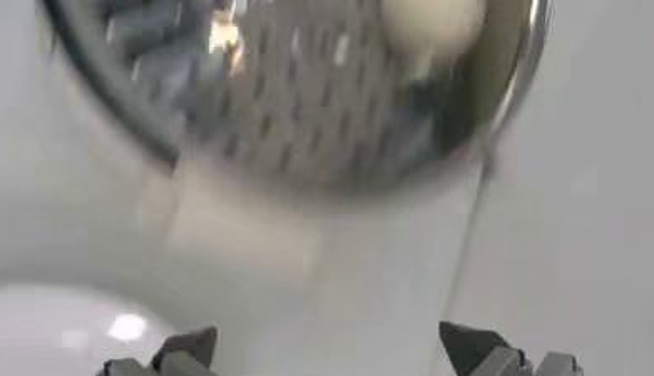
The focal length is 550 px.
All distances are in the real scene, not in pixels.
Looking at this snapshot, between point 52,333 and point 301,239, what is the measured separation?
21.7 cm

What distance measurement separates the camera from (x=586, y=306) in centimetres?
54.5

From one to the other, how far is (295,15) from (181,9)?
0.232ft

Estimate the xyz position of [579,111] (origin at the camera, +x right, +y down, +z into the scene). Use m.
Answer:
(0.259, -0.079, 0.578)

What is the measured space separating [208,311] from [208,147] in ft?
0.63

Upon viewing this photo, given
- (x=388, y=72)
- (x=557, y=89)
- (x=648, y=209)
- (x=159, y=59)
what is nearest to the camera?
(x=159, y=59)

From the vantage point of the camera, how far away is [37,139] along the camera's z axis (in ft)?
1.31

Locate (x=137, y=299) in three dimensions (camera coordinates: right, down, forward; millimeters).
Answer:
(-150, 89, 428)

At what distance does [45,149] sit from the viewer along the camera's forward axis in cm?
40.2

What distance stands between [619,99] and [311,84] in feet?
1.18

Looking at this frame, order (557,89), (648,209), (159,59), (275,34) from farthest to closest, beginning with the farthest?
(557,89), (648,209), (275,34), (159,59)

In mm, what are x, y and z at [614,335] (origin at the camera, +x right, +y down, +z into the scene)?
(275, 141, 529)

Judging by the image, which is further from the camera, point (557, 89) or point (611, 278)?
point (557, 89)

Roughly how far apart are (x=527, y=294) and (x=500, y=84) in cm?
29.2

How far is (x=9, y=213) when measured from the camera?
0.39 meters

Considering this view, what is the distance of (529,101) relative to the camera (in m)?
0.63

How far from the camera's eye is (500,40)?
0.37 m

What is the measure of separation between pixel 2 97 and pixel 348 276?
32.3 cm

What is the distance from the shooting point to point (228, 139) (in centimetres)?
32.1

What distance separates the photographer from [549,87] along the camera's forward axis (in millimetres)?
615

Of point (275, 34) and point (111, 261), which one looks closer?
point (275, 34)

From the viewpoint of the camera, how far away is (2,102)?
39.0 cm

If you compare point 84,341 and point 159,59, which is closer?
point 159,59
